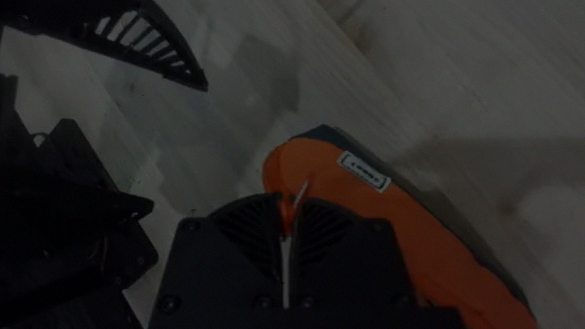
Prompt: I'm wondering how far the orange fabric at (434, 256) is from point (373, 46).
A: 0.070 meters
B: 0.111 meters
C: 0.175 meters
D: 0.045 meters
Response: C

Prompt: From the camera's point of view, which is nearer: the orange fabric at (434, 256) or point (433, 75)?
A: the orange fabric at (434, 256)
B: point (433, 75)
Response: A

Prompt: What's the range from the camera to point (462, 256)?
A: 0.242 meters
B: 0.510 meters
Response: A

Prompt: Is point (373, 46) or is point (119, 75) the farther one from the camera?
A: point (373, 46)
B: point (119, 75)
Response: B

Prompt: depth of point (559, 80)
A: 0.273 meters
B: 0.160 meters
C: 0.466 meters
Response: A

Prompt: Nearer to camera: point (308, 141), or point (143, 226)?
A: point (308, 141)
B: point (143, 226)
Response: A

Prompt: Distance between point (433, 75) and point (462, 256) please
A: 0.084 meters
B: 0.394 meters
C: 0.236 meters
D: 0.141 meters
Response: D

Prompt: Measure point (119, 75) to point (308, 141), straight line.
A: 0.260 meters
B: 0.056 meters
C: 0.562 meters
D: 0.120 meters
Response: A

